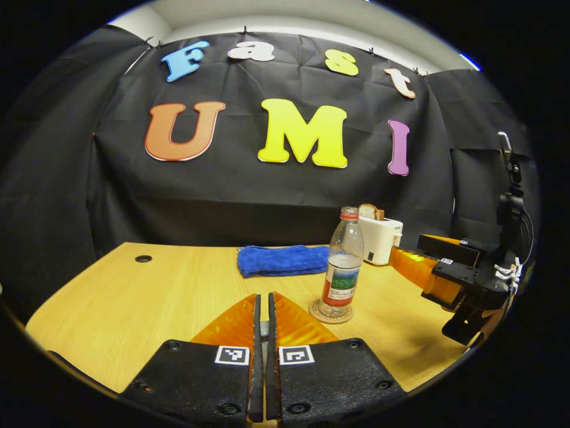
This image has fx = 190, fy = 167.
| the blue towel at pixel (281,260) vs the round coaster at pixel (330,311) nearer camera | the round coaster |
| the wooden table at pixel (155,297) distance to camera | 27.1 cm |
| further back: point (284,169) or point (294,326) | point (284,169) |
| depth reading for point (242,317) | 10.3 cm |
| depth at point (145,205) | 52.8 cm |
| depth of point (367,189) | 70.8 cm |
